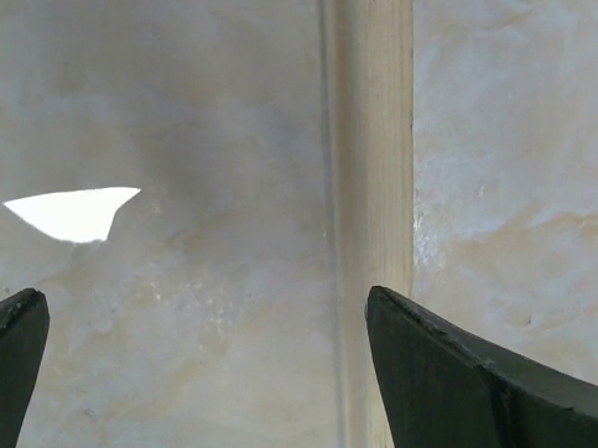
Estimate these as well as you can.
From the camera's point of view, is the point at (575,64) more than 20 inches away?
no

From the camera's point of view, is the point at (234,267) more than 5.5 inches away?
yes

From the camera, how far is the point at (177,334)? Tell me briefly.
Along the camera's viewing axis, the point at (177,334) is 7.5 inches out.

